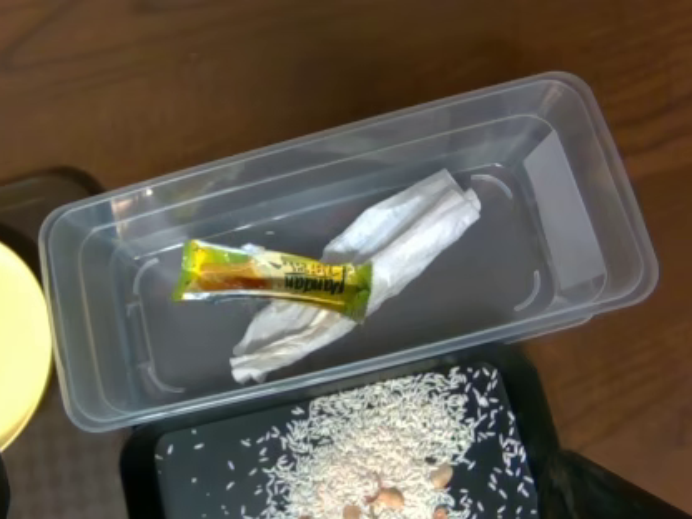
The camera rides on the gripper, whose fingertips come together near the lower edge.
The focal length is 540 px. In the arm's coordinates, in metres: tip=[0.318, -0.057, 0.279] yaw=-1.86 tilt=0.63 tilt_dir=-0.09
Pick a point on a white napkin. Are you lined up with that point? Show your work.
White napkin: at (406, 230)
Where the gripper would land, going straight down: (325, 426)
Offset right in the picture ≈ 0.056 m
Offset up in the picture ≈ 0.130 m
Picture right, in the arm's axes = (cos(yaw), sin(yaw)) = (cos(-1.86), sin(-1.86)) = (-0.285, -0.958)
Picture up, in the arm's axes = (-sin(yaw), cos(yaw)) = (0.958, -0.285)
Move = offset right × picture right + offset up × picture up = 0.056 × (-0.285, -0.958) + 0.130 × (0.958, -0.285) = (0.109, -0.091) m
New position = tip + move = (0.318, -0.057) + (0.109, -0.091) = (0.427, -0.148) m
Distance to move = √(0.109² + (-0.091)²) = 0.142 m
Lined up (within 0.02 m)? 0.142 ≥ 0.02, so no
